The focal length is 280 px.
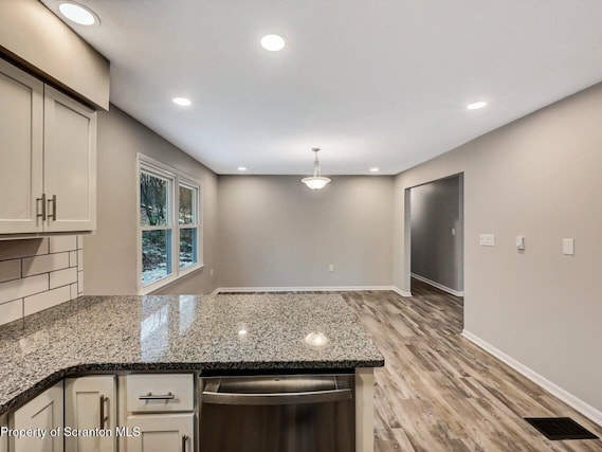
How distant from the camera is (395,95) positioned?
214 cm

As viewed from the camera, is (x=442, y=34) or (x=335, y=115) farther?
(x=335, y=115)

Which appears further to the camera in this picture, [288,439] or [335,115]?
[335,115]

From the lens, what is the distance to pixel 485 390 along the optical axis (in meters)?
2.38

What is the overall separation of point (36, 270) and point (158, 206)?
1889 millimetres

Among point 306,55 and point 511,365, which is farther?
point 511,365

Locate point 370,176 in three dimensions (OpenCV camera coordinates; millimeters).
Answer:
(1420, -1015, 5733)

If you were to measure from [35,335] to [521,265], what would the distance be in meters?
3.57

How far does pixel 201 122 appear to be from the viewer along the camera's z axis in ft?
8.77

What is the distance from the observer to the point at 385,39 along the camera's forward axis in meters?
1.48

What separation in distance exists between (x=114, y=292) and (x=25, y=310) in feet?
2.60

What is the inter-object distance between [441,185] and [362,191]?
5.69ft

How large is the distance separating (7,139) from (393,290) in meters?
5.76

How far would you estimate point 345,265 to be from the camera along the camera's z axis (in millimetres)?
5732

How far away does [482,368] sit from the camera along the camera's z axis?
2.72 m

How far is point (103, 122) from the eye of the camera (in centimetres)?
211

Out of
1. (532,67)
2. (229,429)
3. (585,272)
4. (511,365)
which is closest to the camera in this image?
(229,429)

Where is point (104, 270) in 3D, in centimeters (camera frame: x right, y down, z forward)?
(-152, 34, 214)

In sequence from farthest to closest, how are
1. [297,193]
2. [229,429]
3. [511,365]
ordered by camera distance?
[297,193] → [511,365] → [229,429]

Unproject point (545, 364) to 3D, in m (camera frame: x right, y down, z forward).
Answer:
(2.07, 1.18, 2.41)

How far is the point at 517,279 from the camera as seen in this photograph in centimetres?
270

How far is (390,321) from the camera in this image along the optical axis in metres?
4.02

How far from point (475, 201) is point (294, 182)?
3260mm
